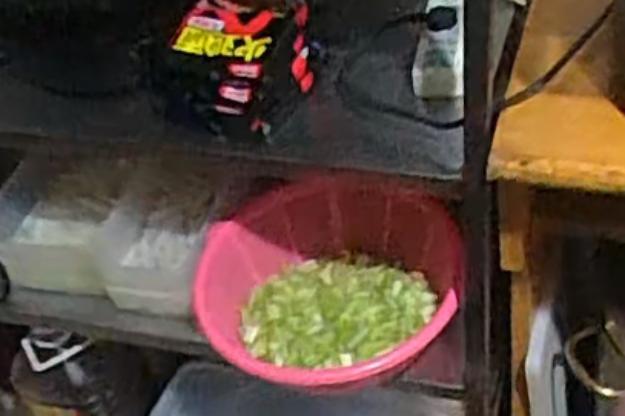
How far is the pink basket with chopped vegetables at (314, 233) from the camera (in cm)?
117.5
